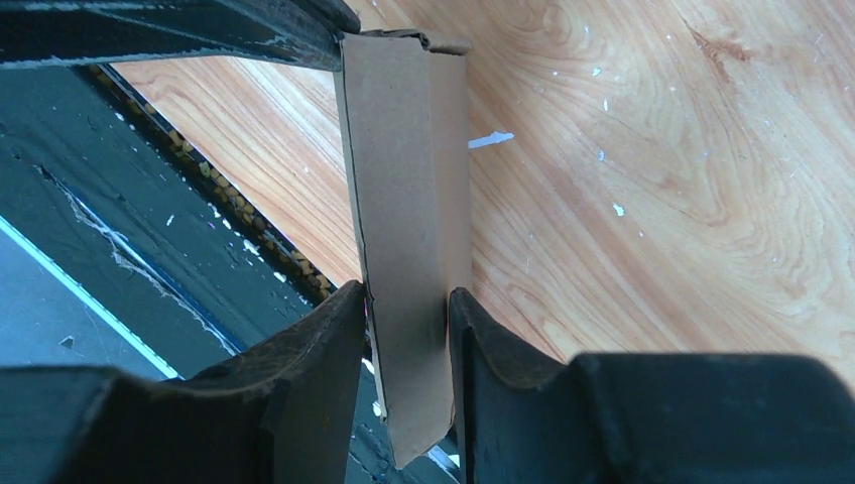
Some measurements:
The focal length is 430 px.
What's the spacing between the jaw tips and the cardboard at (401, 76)?
[A] 11.7 centimeters [B] 7.2 centimeters [C] 18.9 centimeters
B

